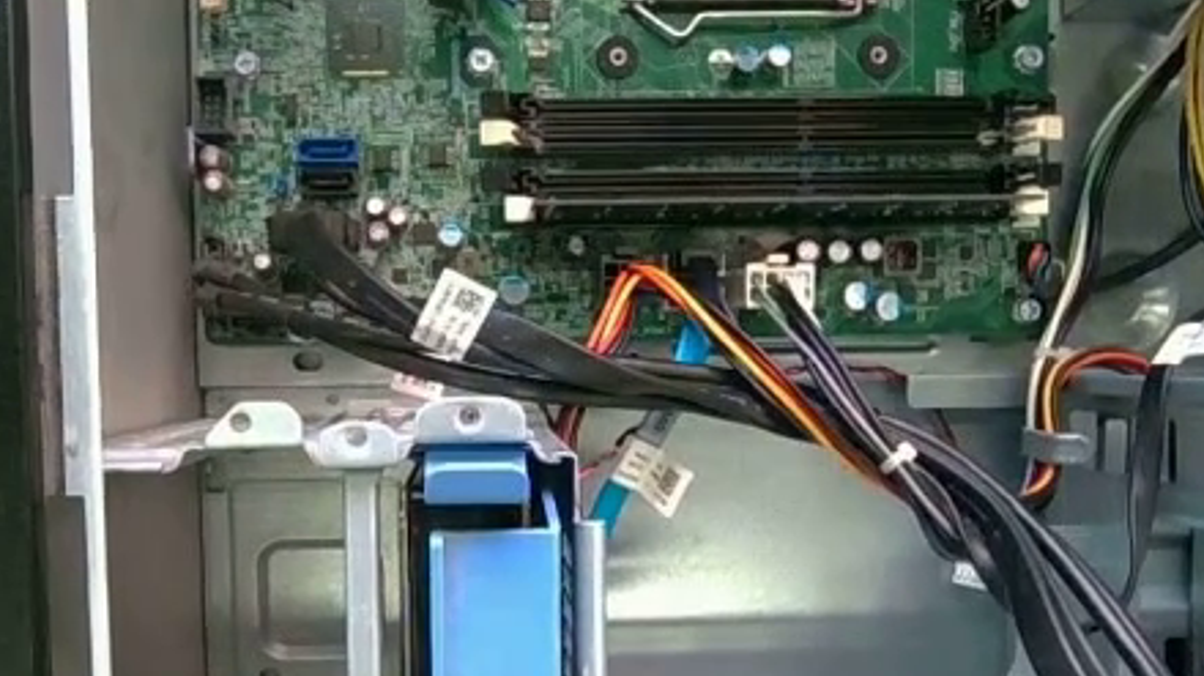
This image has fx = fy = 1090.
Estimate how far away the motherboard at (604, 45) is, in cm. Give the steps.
Physical size ≈ 24.5 cm
Edge pixels: (195, 45), (1049, 45)
Size in pixels = 1049 - 195 = 854 px
Depth = focal length · physical size / size in pixels = 1090 · 24.5 / 854 = 31.3 cm
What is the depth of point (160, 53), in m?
0.282
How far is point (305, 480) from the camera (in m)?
0.327
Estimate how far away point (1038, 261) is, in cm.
30.6
